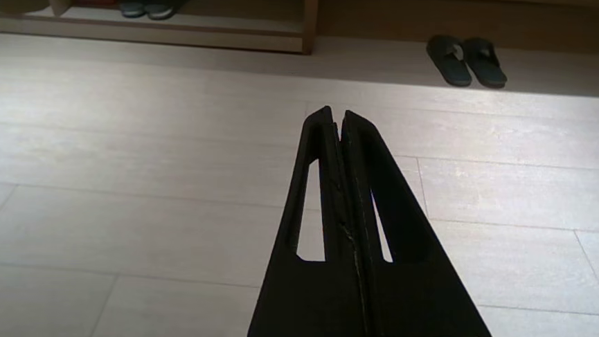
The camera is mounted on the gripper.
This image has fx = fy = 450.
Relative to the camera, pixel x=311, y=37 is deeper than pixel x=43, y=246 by 0.50m.
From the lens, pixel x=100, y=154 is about 1.06m away.
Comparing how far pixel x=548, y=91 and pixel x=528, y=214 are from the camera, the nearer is pixel x=528, y=214.
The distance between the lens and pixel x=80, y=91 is 1.24m.
